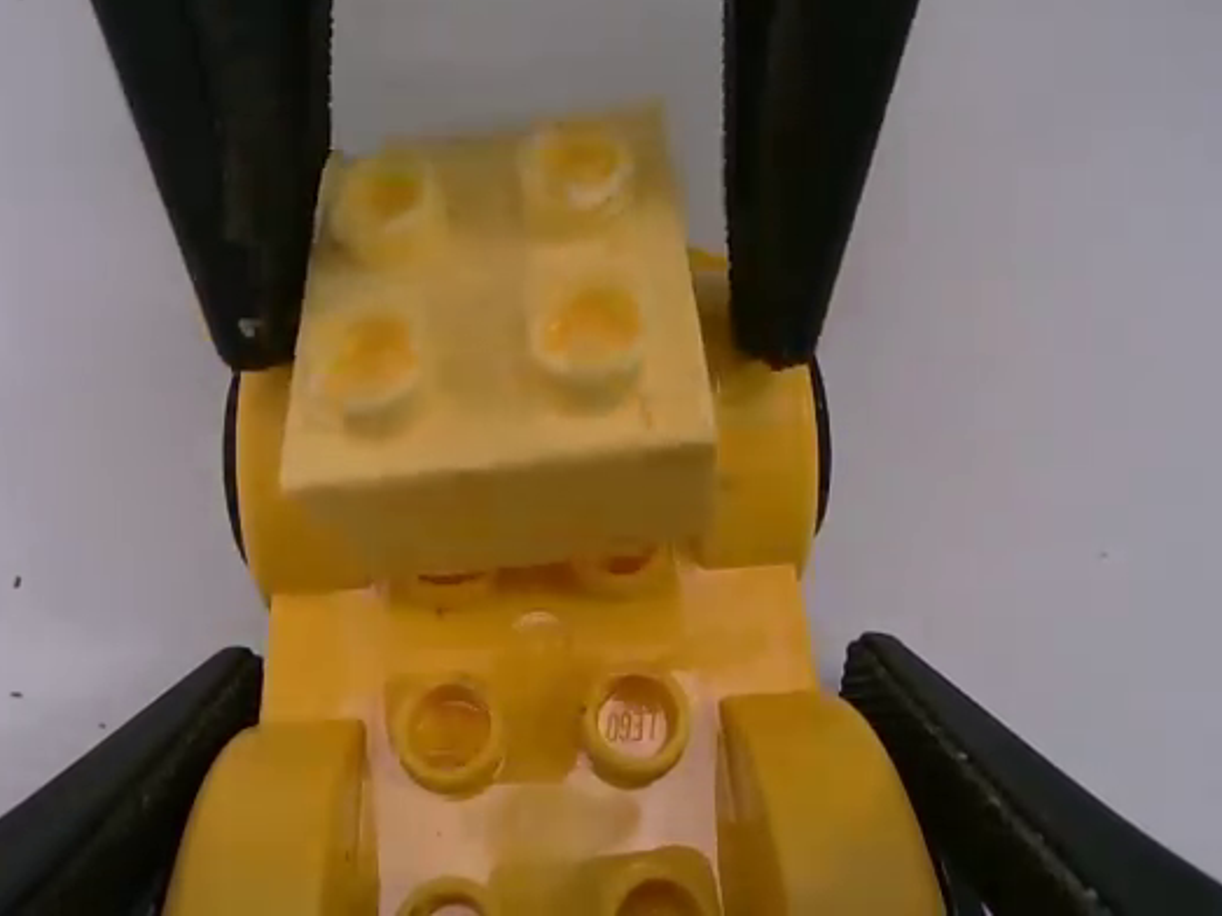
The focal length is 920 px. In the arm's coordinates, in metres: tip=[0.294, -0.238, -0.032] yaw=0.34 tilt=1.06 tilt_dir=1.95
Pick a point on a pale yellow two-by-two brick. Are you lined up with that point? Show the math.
Pale yellow two-by-two brick: pixel (496, 344)
Going straight down, the gripper lands at: (555, 695)
Gap right in the picture ≈ -0.002 m
Gap up in the picture ≈ 0.016 m
Picture right, in the arm's axes = (cos(yaw), sin(yaw)) = (cos(0.34), sin(0.34)) = (0.943, 0.333)
Picture up, in the arm's axes = (-sin(yaw), cos(yaw)) = (-0.333, 0.943)
Move = gap right * picture right + gap up * picture up = -0.002 * (0.943, 0.333) + 0.016 * (-0.333, 0.943) = (-0.007, 0.014) m
Target = tip + move = (0.294, -0.238) + (-0.007, 0.014) = (0.287, -0.224) m
Distance to move = sqrt((-0.007)^2 + 0.014^2) = 0.016 m
Lined up (within 0.02 m)? 0.016 < 0.02, so yes
